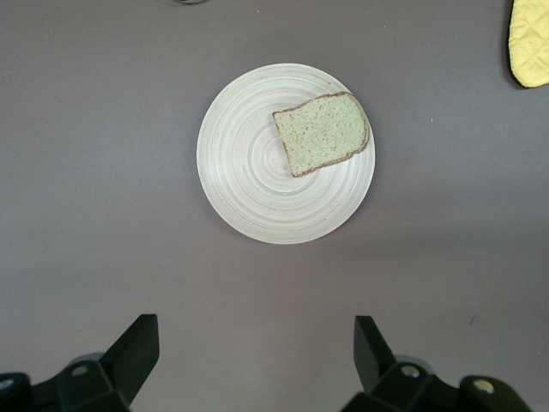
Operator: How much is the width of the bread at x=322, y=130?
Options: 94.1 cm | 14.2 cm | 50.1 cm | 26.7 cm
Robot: 14.2 cm
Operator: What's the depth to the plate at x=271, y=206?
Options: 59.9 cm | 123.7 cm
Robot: 59.9 cm
